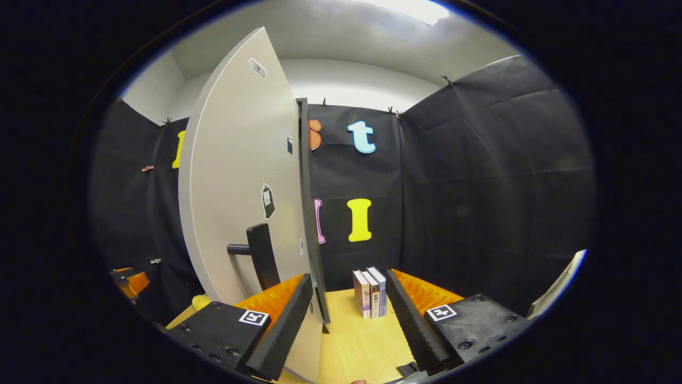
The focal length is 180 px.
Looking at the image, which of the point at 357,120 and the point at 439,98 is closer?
the point at 439,98

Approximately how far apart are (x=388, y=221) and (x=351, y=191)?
92 mm

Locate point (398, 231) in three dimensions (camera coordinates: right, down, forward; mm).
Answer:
(105, 75, 301)

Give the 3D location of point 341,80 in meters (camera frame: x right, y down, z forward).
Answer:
(-0.002, -0.297, 0.306)

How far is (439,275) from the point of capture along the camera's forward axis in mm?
212

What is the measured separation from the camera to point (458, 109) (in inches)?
6.59

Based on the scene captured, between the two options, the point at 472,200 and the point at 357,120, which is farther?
the point at 357,120

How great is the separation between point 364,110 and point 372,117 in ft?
0.077

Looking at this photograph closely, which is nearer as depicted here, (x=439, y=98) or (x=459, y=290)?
(x=459, y=290)

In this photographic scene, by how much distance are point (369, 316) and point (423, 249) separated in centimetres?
15.8

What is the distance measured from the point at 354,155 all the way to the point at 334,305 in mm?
266

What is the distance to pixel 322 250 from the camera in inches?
10.47

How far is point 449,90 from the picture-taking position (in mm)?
170

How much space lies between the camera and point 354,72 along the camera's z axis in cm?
31.5

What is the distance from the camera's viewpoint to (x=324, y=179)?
27.2 cm

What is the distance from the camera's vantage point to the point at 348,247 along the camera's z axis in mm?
277

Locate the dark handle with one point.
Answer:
(261,256)

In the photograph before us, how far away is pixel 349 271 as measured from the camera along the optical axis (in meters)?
0.276
